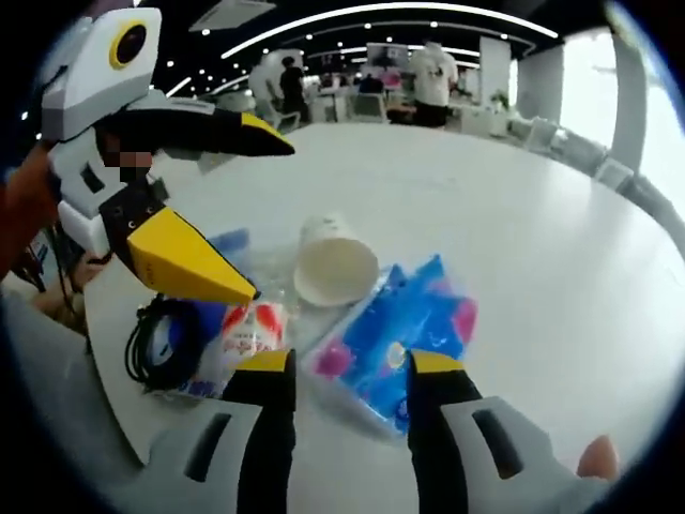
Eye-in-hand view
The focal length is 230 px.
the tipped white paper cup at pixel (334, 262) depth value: 18.4 centimeters.
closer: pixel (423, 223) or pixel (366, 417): Pixel (366, 417).
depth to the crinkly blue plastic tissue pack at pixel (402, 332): 14.9 centimeters.
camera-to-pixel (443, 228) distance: 28.9 centimeters.
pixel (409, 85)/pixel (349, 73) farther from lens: Pixel (349, 73).
